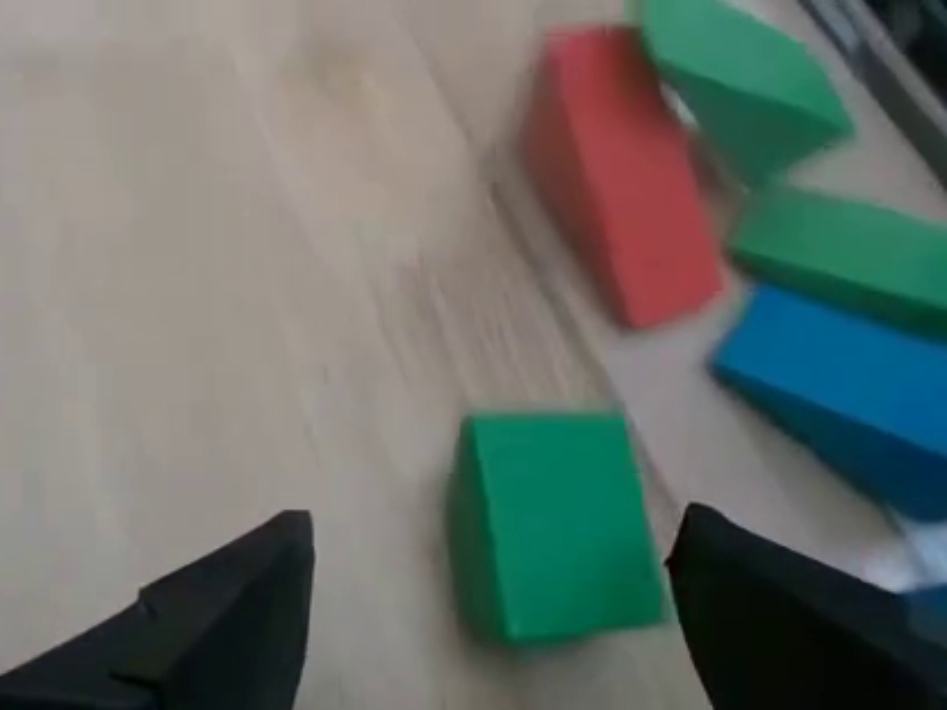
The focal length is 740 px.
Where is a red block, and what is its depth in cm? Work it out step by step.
Pixel: (608, 160)
Edge pixels: (550, 208), (686, 140)
Apparent size = √((686 - 550)² + (208 - 140)²) = 152 px
Physical size ≈ 3.2 cm
Distance from the camera = focal length · physical size / apparent size = 740 · 3.2 / 152 = 15.6 cm
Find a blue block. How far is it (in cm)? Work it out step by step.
Pixel: (932, 424)
Edge pixels: (856, 484), (911, 338)
Apparent size = √((911 - 856)² + (484 - 338)²) = 156 px
Physical size ≈ 3.3 cm
Distance from the camera = focal length · physical size / apparent size = 740 · 3.3 / 156 = 15.7 cm
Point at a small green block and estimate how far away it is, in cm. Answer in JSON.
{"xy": [745, 76], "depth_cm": 15.7}
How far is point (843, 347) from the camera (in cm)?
15.7
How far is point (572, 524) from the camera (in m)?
0.12
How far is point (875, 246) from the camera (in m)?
0.17
